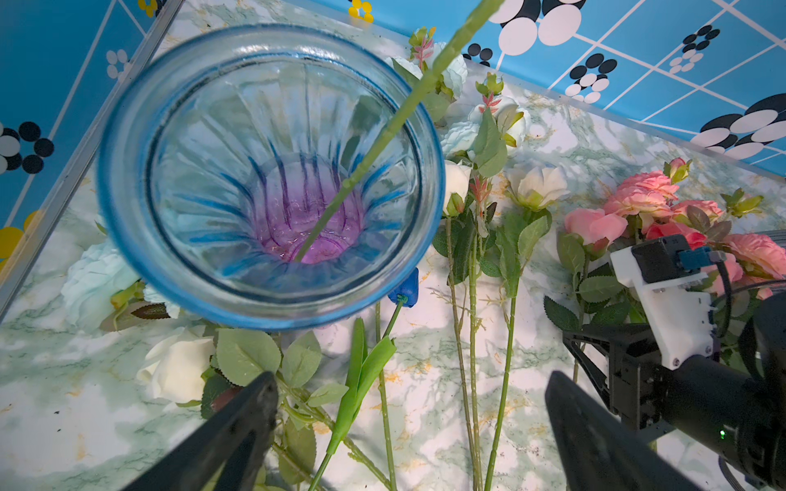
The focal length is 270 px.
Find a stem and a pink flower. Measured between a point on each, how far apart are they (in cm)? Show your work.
Stem: pixel (410, 101), depth ~ 10.0 cm
Pink flower: pixel (596, 226), depth ~ 34.1 cm
Gap in the image plane ~ 23.6 cm
Depth gap = 34.1 - 10.0 = 24.1 cm
Total distance = sqrt(gap in the image plane**2 + depth gap**2) = sqrt(23.6**2 + 24.1**2) = 33.7 cm
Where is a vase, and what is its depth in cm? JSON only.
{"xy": [241, 128], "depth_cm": 10.9}
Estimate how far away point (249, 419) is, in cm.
8.1
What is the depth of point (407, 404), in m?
0.278
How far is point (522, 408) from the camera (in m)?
0.307
